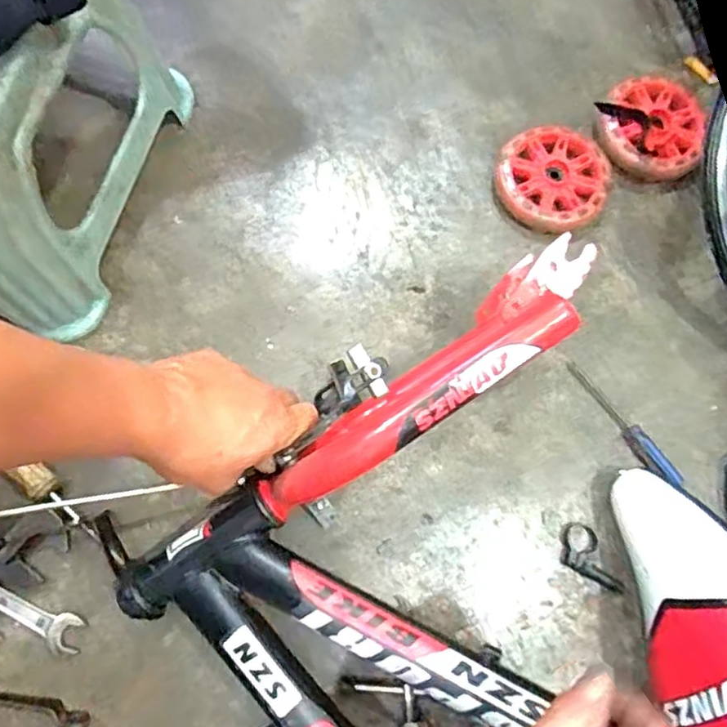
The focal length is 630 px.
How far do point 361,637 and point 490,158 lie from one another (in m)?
0.43

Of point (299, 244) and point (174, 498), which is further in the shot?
point (299, 244)

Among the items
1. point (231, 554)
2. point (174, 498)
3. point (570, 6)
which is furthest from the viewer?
point (570, 6)

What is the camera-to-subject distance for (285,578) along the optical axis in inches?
17.22

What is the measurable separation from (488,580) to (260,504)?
0.636 feet

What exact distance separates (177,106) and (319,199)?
15.5 centimetres

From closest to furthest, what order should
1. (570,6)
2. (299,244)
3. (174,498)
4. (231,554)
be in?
1. (231,554)
2. (174,498)
3. (299,244)
4. (570,6)

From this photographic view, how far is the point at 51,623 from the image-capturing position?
18.56 inches

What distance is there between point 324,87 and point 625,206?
30.5 cm

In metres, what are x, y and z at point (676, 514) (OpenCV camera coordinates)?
(0.227, 0.109, 0.467)

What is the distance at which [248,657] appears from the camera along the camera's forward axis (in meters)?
0.43

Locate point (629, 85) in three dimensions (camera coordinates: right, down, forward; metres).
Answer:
(0.246, -0.258, 0.589)

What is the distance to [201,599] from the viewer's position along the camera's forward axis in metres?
0.45

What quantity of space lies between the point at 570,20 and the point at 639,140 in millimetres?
165

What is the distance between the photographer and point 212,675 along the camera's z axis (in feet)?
1.56

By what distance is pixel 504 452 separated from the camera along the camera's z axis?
0.53m

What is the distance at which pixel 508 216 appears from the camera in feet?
1.90

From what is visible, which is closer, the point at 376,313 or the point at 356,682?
the point at 356,682

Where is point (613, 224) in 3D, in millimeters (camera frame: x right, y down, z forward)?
(227, -127, 580)

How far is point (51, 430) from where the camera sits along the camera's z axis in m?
0.29

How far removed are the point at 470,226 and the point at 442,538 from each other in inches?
10.84

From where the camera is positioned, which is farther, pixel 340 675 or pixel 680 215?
pixel 680 215

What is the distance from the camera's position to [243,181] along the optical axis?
58.0 centimetres
